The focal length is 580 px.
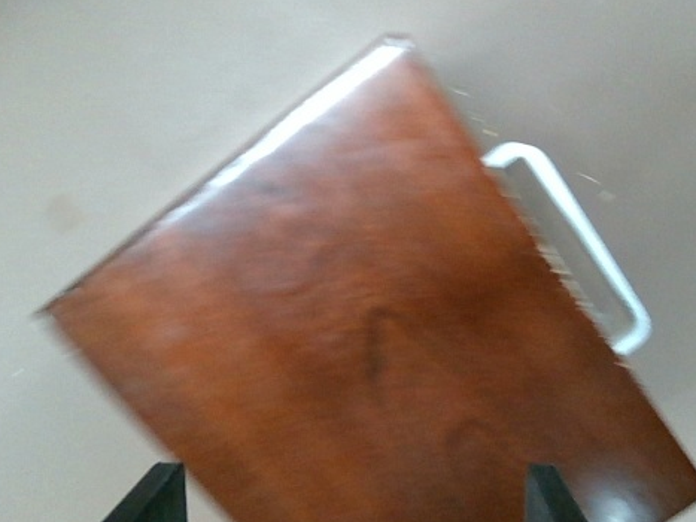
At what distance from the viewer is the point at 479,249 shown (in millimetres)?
320

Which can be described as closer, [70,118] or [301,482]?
[301,482]

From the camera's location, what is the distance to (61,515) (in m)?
0.615

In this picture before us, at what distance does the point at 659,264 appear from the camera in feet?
1.721

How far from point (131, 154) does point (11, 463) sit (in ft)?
1.117

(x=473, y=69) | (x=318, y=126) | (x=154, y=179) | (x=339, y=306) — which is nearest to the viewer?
(x=318, y=126)

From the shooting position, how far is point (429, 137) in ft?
1.011

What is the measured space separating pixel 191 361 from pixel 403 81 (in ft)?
0.649

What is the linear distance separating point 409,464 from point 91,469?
39.6 cm

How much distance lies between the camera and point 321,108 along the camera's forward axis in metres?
0.309

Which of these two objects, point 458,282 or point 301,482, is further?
point 301,482

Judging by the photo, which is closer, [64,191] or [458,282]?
[458,282]

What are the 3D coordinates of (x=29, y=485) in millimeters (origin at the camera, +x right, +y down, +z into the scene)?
(-323, 228, 609)

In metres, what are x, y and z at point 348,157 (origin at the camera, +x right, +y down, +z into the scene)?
(0.000, -0.056, 0.313)

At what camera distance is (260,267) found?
1.077 feet

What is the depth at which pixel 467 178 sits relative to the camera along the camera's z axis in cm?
31.2

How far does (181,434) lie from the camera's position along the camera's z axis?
1.157 feet

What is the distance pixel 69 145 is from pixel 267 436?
33.8 cm

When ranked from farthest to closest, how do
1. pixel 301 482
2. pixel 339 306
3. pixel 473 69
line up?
1. pixel 473 69
2. pixel 301 482
3. pixel 339 306

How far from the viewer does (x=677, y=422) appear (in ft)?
1.835

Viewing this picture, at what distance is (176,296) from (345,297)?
3.74 inches

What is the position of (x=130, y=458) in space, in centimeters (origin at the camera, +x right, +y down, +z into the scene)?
(-21.8, 19.9, 59.7)

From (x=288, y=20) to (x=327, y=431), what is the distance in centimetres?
34.2
